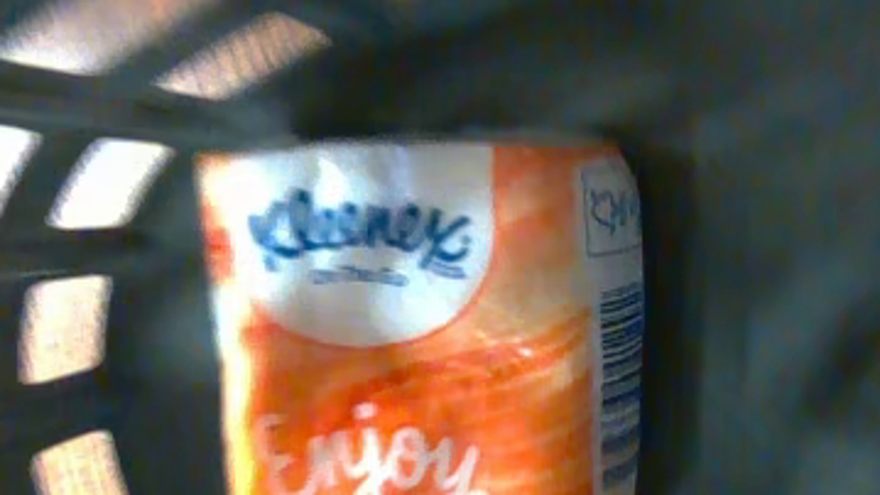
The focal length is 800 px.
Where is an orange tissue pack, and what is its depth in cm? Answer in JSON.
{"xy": [427, 263], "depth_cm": 9.6}
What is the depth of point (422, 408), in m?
0.099
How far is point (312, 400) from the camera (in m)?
0.102
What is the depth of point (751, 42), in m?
0.107
